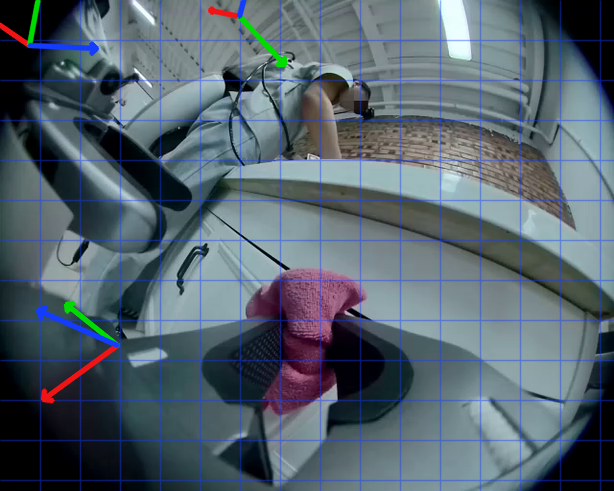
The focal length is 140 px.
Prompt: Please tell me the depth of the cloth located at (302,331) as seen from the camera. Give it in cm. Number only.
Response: 8.4

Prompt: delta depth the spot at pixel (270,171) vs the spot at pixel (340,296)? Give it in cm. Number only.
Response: 15.2

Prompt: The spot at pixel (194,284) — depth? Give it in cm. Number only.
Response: 26.5

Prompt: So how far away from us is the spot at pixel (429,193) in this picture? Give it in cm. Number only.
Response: 10.3

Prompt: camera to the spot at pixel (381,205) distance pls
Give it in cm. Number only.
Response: 13.9

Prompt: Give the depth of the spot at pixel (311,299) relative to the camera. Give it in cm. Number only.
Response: 9.1

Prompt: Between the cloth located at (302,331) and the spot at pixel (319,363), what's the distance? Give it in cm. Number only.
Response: 3.1

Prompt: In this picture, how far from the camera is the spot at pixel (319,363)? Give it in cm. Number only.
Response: 8.4

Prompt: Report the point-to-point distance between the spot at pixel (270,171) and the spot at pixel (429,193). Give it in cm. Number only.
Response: 24.8

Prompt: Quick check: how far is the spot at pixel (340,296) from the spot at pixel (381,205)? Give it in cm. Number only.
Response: 10.2

